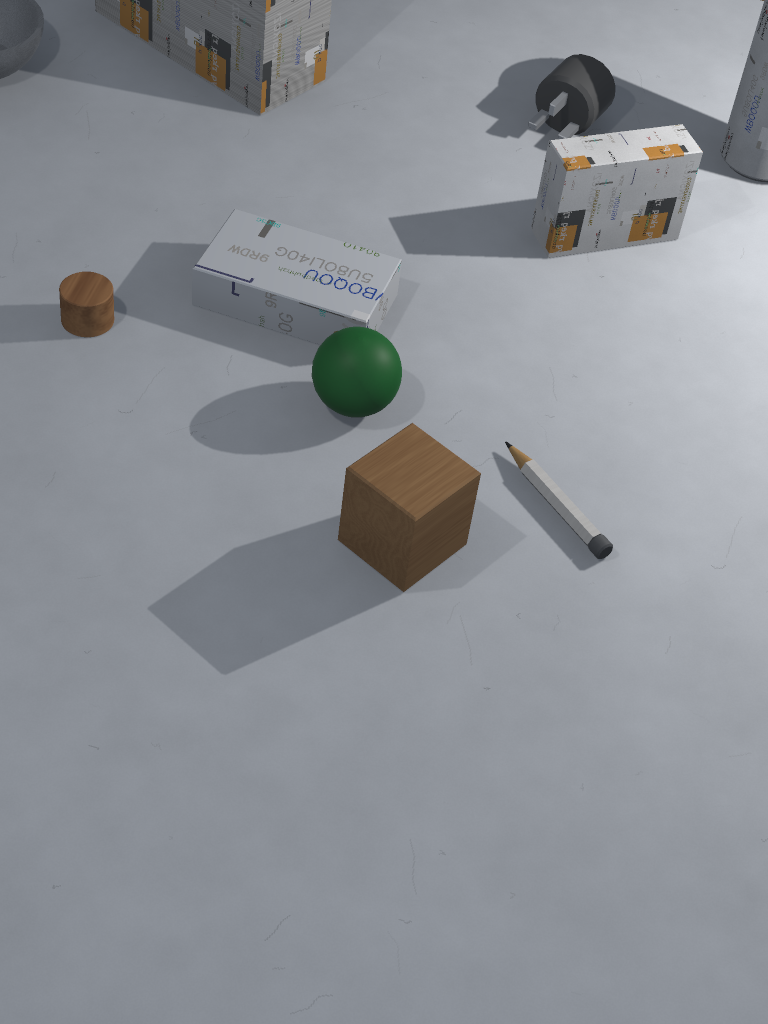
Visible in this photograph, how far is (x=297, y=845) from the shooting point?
72.5cm

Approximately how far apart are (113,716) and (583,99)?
1.769 ft

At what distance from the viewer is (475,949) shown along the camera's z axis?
70.0cm

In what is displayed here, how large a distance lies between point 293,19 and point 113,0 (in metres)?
0.15

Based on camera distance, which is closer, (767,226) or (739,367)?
(739,367)

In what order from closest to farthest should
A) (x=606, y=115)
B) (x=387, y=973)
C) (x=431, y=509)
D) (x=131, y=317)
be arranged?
(x=387, y=973) < (x=431, y=509) < (x=131, y=317) < (x=606, y=115)

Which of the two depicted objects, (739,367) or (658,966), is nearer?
(658,966)

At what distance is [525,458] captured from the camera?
2.898 feet

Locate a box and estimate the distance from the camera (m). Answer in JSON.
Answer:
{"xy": [615, 190], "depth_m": 0.988}

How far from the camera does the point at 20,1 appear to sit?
109.1 centimetres

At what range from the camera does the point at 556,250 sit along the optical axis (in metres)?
1.01

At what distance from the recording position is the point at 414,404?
0.92 meters

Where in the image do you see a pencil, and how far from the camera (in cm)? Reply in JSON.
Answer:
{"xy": [562, 504], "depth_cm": 86.3}

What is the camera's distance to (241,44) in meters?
1.06

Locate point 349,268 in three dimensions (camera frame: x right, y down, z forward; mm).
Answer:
(-20, -138, 945)

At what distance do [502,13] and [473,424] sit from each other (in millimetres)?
422

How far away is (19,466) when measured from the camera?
857 millimetres

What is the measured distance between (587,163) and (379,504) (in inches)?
11.31

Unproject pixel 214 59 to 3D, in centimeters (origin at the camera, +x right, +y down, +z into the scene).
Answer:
(-11.0, -29.4, 108.3)
